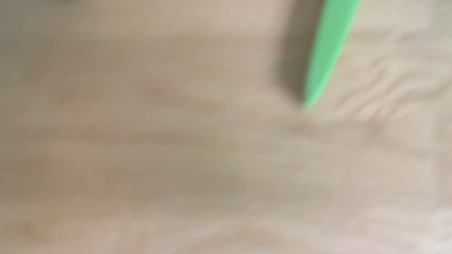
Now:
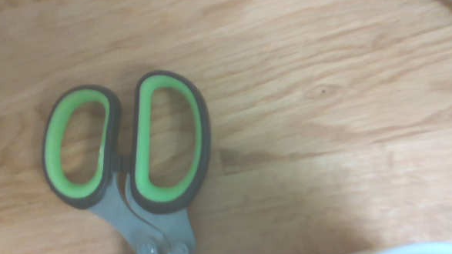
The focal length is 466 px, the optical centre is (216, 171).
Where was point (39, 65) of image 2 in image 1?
out of view
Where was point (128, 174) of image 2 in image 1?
out of view
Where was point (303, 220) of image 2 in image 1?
out of view
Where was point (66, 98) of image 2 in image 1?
out of view
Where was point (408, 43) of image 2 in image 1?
out of view
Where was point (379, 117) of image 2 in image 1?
out of view
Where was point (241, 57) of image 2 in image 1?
out of view
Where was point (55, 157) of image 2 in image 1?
out of view
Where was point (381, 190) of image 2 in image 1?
out of view
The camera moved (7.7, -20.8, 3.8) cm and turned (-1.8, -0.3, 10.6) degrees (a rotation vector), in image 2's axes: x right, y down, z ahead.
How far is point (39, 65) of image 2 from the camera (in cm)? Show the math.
Match in image 1: out of view, so can't triangulate
Depth ≈ 22.1 cm
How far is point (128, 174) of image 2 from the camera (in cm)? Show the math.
Match in image 1: out of view, so can't triangulate
Depth ≈ 20.9 cm
